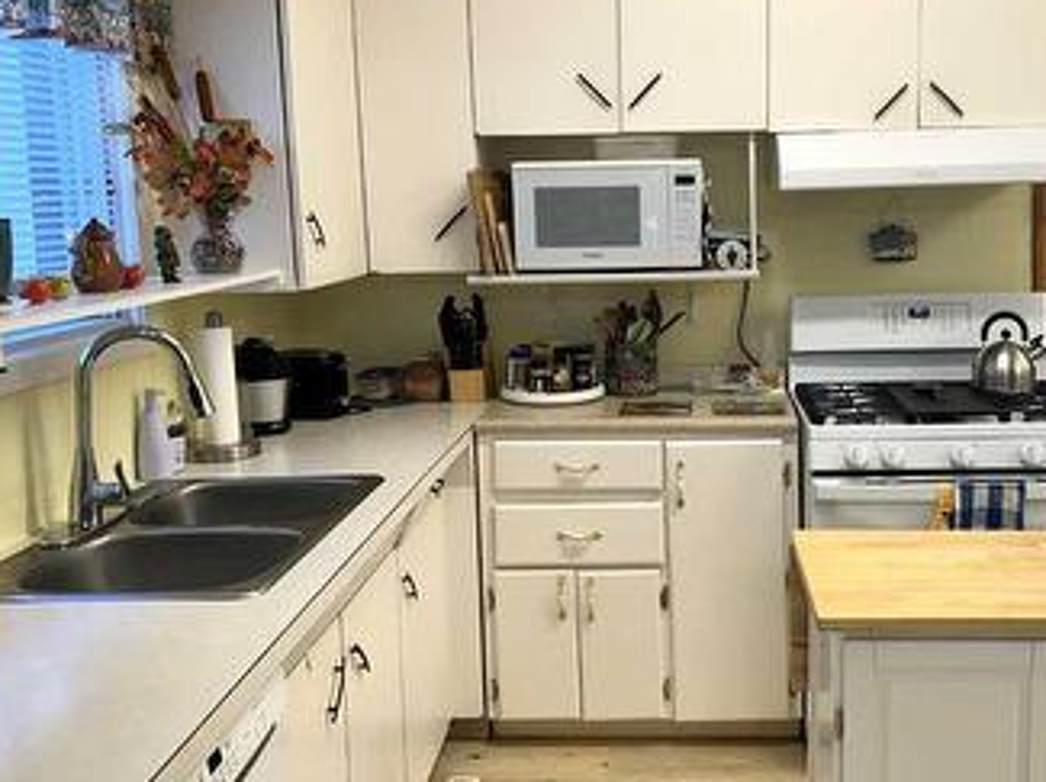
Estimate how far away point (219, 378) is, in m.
2.712
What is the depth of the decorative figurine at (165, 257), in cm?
250.8
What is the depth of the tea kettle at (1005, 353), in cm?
328.1
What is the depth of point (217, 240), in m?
2.719
